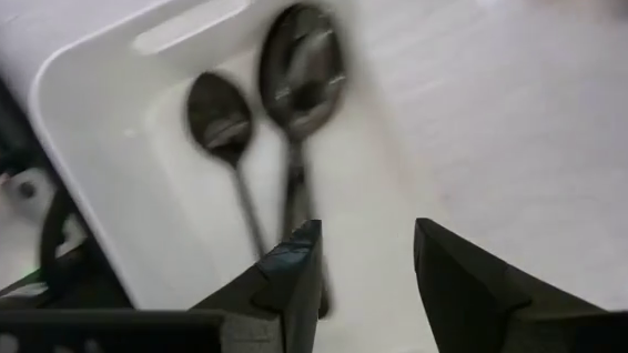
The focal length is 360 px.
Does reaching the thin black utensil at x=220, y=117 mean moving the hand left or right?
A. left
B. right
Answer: A
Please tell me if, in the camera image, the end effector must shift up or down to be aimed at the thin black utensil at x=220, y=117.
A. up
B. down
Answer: A
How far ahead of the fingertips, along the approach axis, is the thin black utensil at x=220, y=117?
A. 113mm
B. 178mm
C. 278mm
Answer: A
